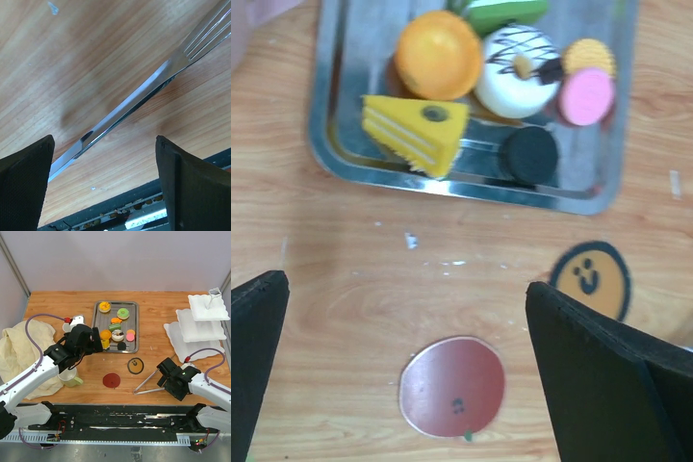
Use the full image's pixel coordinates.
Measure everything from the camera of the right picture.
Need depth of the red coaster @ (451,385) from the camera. 32.4 cm
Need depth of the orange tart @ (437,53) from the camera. 29.2 cm
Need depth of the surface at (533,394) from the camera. 35.0 cm
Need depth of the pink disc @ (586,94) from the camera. 35.1 cm
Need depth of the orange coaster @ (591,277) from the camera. 37.0 cm
